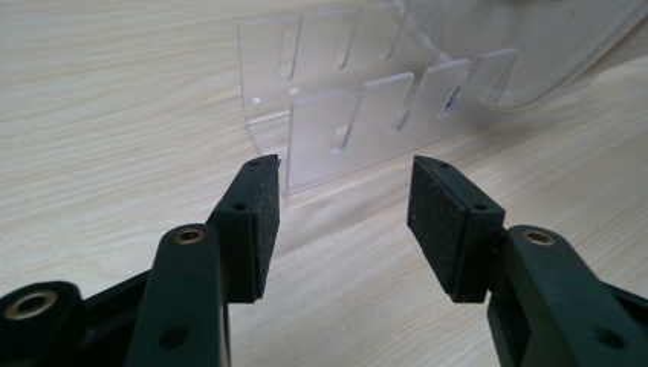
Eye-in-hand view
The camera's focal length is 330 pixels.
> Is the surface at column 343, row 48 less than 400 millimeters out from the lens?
Yes
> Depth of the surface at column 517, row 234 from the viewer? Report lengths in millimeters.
Close to 73 millimeters.
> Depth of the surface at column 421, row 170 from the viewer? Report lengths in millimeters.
Approximately 104 millimeters.
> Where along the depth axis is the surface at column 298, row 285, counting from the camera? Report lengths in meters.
Around 0.16 meters.
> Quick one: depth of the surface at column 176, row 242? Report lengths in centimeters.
Maybe 7 centimeters.
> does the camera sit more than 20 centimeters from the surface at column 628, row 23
No
